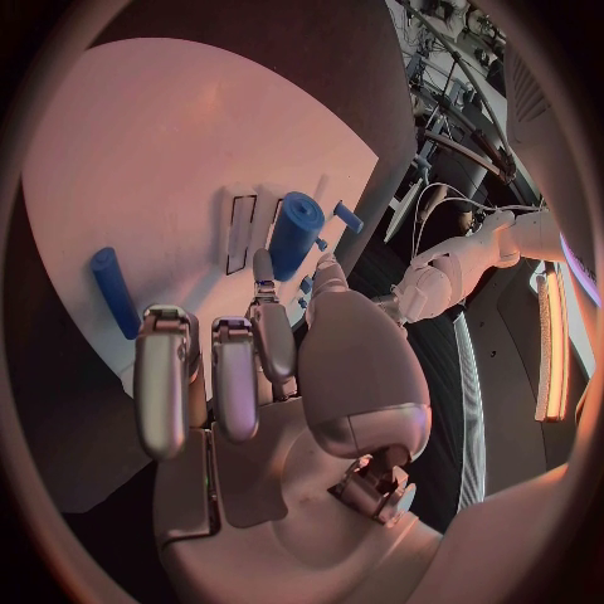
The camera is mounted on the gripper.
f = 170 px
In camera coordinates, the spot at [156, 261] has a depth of 0.084 m.
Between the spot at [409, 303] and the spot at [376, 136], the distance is 0.245 m.
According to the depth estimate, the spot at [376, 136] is 0.196 m from the camera.
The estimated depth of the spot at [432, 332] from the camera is 1.634 m.
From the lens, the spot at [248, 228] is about 0.118 m away.
